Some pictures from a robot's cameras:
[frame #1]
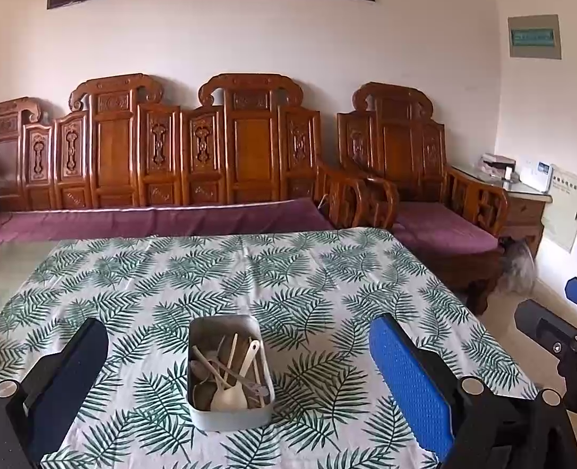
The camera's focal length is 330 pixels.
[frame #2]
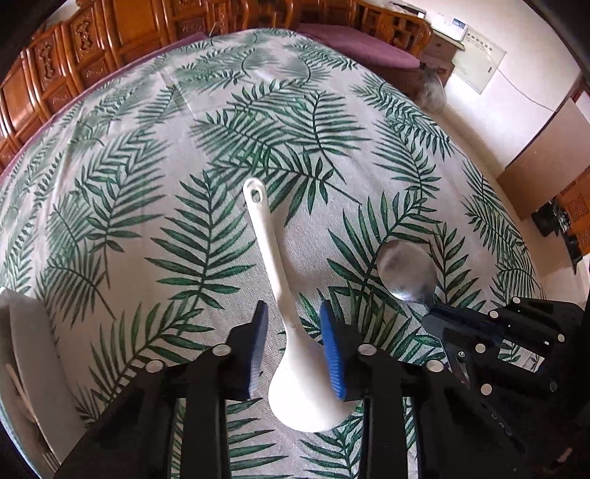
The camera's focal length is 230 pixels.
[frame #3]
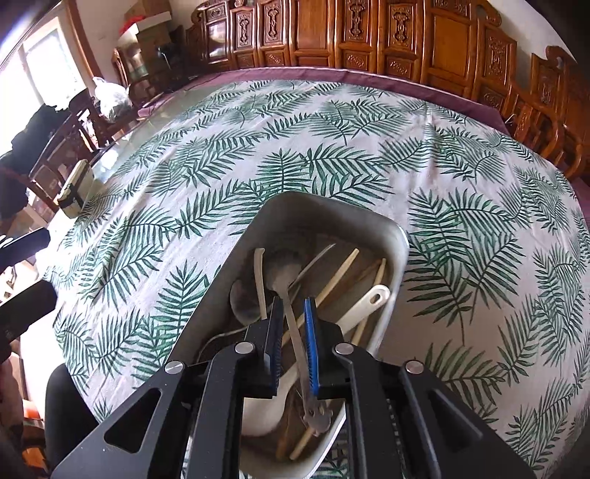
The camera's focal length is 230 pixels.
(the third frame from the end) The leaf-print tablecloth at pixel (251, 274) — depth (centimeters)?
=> approximately 80.5 cm
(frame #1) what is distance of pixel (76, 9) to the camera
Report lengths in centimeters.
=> approximately 116.0 cm
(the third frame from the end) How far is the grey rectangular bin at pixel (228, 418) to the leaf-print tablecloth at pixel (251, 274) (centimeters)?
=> approximately 44.2 cm
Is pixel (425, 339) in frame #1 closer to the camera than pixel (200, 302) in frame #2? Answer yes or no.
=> no
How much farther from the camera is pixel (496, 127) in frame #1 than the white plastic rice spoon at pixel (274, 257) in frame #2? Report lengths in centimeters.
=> 175.4 cm
